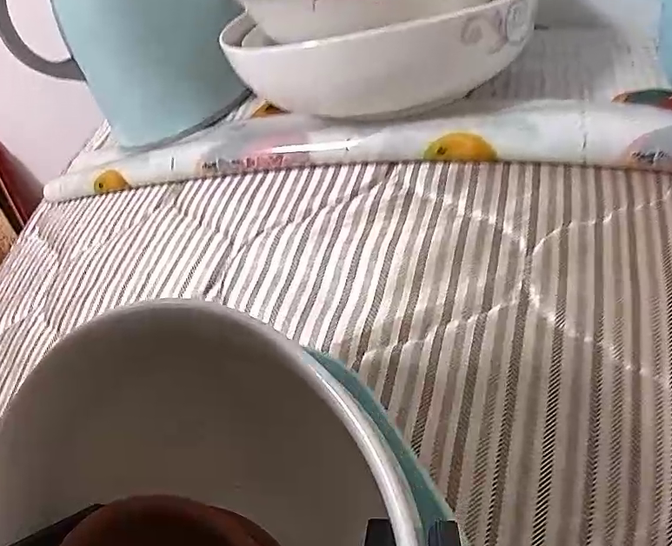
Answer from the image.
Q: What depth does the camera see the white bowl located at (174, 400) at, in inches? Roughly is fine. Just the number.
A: 5
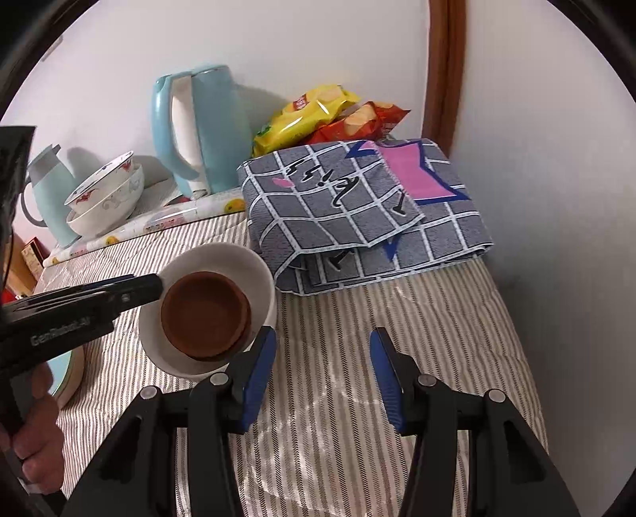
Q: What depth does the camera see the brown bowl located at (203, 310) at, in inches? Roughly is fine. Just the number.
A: 7
